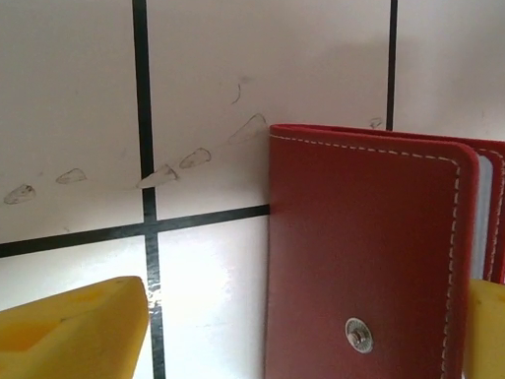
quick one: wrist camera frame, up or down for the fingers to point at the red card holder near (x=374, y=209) Up
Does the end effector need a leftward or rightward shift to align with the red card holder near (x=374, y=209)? Right
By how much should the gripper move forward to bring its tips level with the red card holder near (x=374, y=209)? 1.0cm
